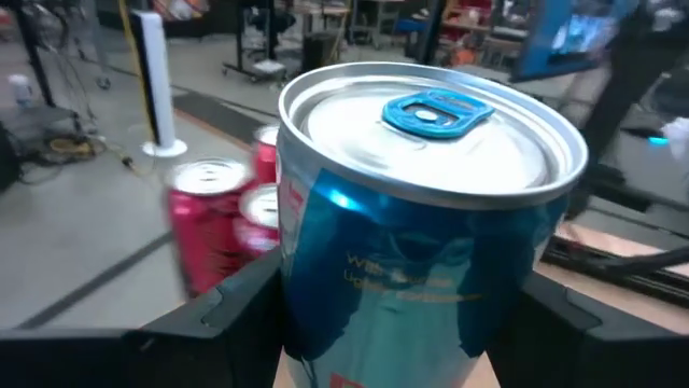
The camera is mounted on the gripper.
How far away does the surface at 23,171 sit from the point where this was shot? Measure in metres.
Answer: ~2.061 m.
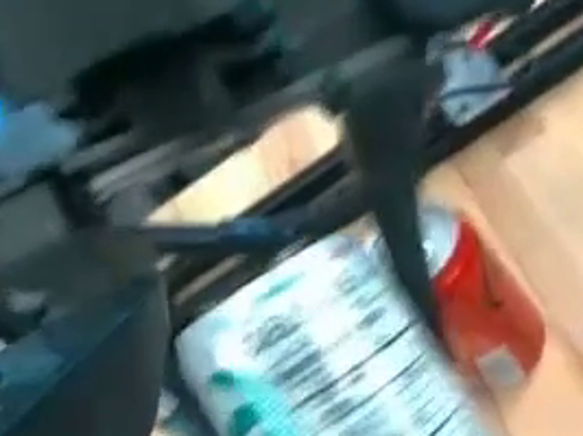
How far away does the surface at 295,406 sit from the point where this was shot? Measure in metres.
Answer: ~0.162 m.
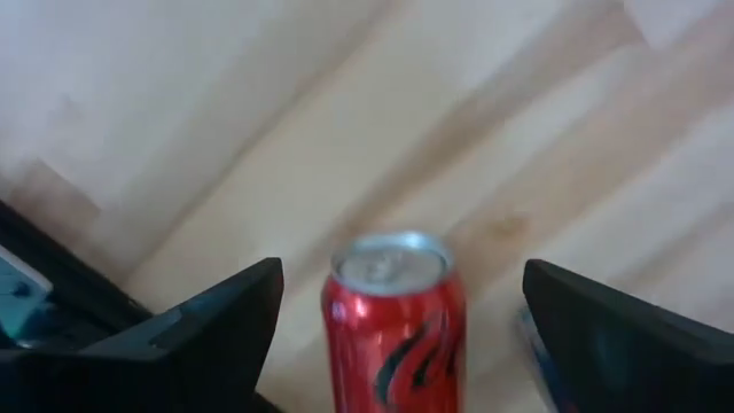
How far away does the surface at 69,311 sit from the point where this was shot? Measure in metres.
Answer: ~0.187 m.
